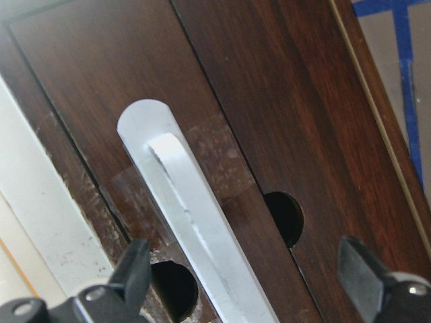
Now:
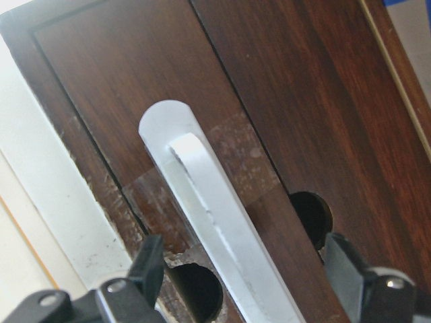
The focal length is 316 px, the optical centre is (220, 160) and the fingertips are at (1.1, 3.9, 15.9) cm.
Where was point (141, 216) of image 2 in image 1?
[118, 214]
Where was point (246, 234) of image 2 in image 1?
[222, 233]
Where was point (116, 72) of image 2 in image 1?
[94, 69]
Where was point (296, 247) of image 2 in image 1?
[269, 244]
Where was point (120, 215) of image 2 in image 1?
[96, 213]
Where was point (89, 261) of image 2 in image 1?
[64, 259]
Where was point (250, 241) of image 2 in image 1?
[226, 240]
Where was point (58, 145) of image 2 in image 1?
[33, 141]
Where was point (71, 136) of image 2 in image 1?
[47, 132]
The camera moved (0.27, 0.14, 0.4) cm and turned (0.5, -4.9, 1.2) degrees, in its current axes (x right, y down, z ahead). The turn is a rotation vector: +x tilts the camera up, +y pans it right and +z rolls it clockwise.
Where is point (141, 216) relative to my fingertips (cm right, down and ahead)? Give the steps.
In image 1: (118, 214)
Lens distortion: small
With the camera's turn undone = (118, 214) rotated by (-0.5, 4.9, -1.2) degrees = (148, 217)
Disparity in x = 148 - 141 = 7 px, too small to triangulate
Depth: about 16.6 cm
Right of the camera = (x - centre x) * depth / focal length = (141 - 220) * 16.6 / 316 = -4.2 cm
Down from the camera = (y - centre y) * depth / focal length = (216 - 160) * 16.6 / 316 = 2.9 cm
Offset = (right, down, depth) - fingertips = (-4.2, 2.9, 16.6) - (1.1, 3.9, 15.9) = (-5.3, -1.0, 0.7) cm
Would closing now pinch that exact spot? no
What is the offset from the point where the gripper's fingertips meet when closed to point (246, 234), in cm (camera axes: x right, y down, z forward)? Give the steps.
In image 1: (222, 233)
Lens distortion: small
With the camera's turn undone = (222, 233) rotated by (-0.5, 4.9, -1.2) degrees = (251, 236)
Disparity in x = 251 - 246 = 5 px, too small to triangulate
Depth: about 14.2 cm
Right of the camera = (x - centre x) * depth / focal length = (246 - 220) * 14.2 / 316 = 1.2 cm
Down from the camera = (y - centre y) * depth / focal length = (234 - 160) * 14.2 / 316 = 3.3 cm
Offset = (right, down, depth) - fingertips = (1.2, 3.3, 14.2) - (1.1, 3.9, 15.9) = (0.1, -0.6, -1.7) cm
Would closing now pinch that exact spot? yes
